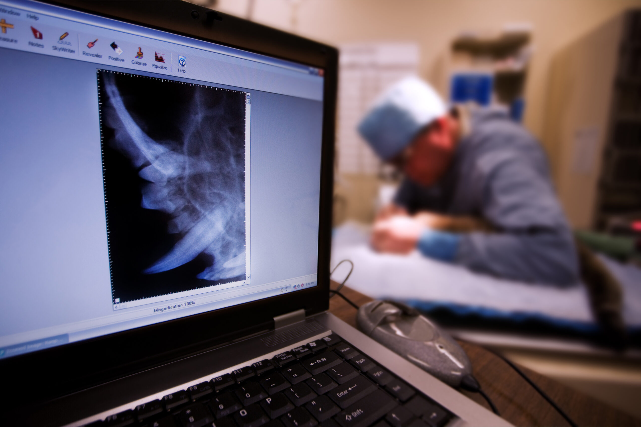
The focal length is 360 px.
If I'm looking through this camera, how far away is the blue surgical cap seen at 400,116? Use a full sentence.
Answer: The estimated depth of the blue surgical cap seen at 400,116 from the camera is 91.1 centimetres.
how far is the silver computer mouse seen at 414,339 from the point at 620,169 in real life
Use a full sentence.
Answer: In the real scene, the point at 620,169 and the silver computer mouse seen at 414,339 are separated by 101.4 centimetres, point to point.
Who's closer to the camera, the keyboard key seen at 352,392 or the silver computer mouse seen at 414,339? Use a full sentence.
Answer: Comparing the keyboard key seen at 352,392 and the silver computer mouse seen at 414,339, the smaller distance from the camera belongs to the keyboard key.
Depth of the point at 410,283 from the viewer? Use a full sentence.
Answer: In this image, the depth of the point at 410,283 is roughly 72.1 centimetres.
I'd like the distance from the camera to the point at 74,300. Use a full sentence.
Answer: The z-distance from the camera to the point at 74,300 is 24.9 centimetres.
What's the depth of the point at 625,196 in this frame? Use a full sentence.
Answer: The estimated depth of the point at 625,196 from the camera is 99.6 centimetres.
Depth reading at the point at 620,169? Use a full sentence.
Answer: The depth of the point at 620,169 is 97.5 centimetres.
